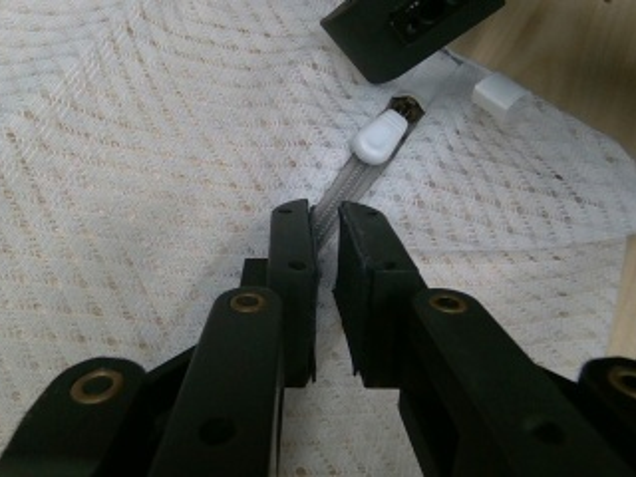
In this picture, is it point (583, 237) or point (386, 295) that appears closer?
point (386, 295)

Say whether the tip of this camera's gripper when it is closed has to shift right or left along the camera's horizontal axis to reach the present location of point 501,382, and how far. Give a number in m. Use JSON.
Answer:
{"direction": "right", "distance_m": 0.018}

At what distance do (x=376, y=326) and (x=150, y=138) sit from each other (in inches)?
3.04

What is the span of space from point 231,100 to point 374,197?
0.049 metres

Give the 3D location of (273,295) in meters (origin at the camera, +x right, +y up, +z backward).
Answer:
(-0.007, -0.009, -0.070)

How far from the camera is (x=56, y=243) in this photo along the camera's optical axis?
9.8 cm

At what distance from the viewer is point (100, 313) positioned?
9.6 cm

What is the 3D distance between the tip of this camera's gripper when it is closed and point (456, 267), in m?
0.035

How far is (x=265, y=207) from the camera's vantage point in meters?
0.114

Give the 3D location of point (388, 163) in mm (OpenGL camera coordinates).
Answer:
(20, 22, -126)

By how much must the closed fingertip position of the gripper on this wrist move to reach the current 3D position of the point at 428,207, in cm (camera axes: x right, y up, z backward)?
(2.7, 1.1, -1.2)

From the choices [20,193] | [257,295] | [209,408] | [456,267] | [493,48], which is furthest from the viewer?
[493,48]

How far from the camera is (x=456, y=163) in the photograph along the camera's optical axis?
0.130 m

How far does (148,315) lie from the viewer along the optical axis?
0.323 feet

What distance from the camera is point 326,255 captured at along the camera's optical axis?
4.15 inches

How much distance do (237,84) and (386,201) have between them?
0.054 m

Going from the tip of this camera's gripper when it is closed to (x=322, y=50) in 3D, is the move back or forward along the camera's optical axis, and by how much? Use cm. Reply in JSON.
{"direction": "forward", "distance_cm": 2.0}

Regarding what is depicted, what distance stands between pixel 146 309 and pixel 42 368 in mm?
24

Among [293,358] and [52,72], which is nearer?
[293,358]

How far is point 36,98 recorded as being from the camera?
0.351ft

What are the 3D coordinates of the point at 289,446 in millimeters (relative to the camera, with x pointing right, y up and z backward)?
(-7, -47, -97)

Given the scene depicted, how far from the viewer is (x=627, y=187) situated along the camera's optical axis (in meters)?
0.140

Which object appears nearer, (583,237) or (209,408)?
(209,408)

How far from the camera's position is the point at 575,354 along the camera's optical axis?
118 millimetres

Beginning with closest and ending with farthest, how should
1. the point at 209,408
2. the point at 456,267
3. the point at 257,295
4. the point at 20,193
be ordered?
the point at 209,408, the point at 257,295, the point at 20,193, the point at 456,267

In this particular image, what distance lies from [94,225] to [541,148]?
0.132m
